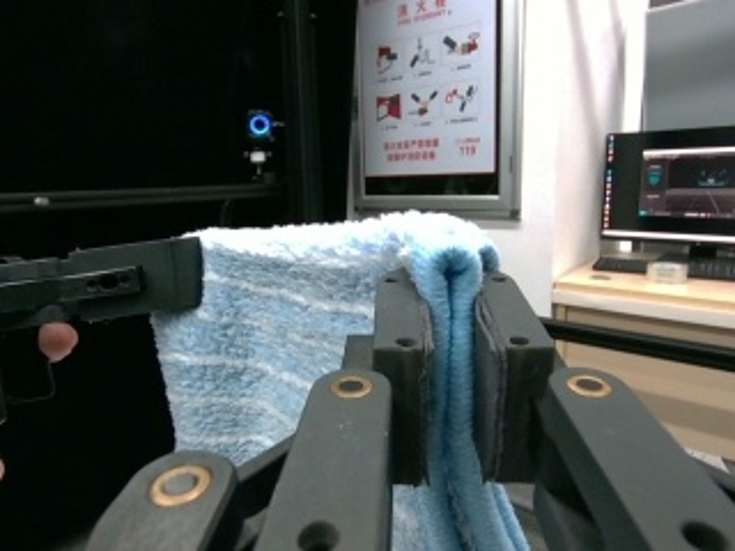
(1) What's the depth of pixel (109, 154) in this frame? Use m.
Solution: 1.266 m
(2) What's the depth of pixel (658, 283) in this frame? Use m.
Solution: 1.329 m
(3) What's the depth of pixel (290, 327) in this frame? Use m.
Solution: 0.166 m
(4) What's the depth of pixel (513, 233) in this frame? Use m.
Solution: 1.443 m
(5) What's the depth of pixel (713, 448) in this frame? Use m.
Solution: 1.227 m
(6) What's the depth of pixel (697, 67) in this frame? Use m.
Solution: 1.593 m
